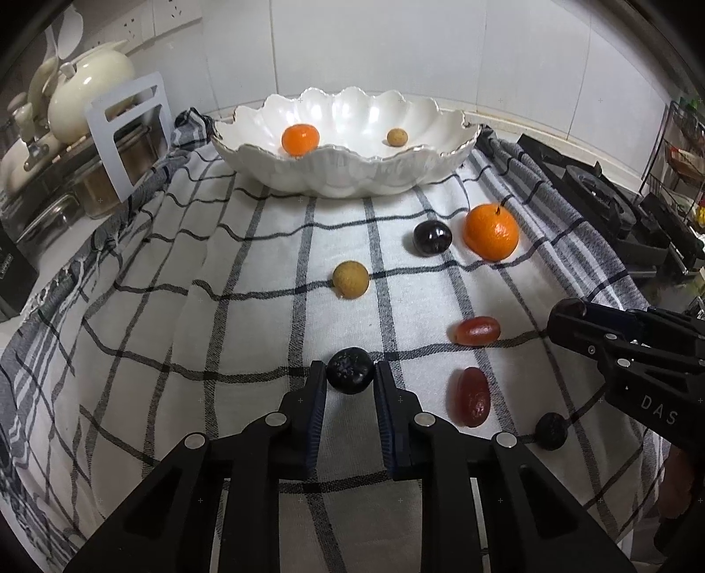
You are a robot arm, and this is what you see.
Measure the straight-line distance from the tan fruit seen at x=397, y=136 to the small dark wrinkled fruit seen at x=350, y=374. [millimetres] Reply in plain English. I'd say 295 mm.
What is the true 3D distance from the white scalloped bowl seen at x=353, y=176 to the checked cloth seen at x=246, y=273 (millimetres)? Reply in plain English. The distance is about 102 mm.
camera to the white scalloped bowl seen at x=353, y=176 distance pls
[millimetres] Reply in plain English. I'd say 179 mm.
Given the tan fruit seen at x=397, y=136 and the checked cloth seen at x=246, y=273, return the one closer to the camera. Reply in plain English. The checked cloth, by the look of it.
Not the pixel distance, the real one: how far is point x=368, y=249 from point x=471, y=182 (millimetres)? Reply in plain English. About 172 mm, straight-line.
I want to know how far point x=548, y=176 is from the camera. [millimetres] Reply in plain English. Close to 213 mm.
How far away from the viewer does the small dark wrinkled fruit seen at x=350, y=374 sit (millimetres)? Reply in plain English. Approximately 114 mm.
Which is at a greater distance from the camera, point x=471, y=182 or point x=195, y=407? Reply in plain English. That would be point x=471, y=182.
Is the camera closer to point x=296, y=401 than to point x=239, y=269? yes
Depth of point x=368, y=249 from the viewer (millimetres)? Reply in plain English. 196 mm.
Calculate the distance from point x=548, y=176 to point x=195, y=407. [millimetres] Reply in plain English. It comes to 368 mm.
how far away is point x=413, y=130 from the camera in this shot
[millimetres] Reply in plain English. Approximately 307 mm.
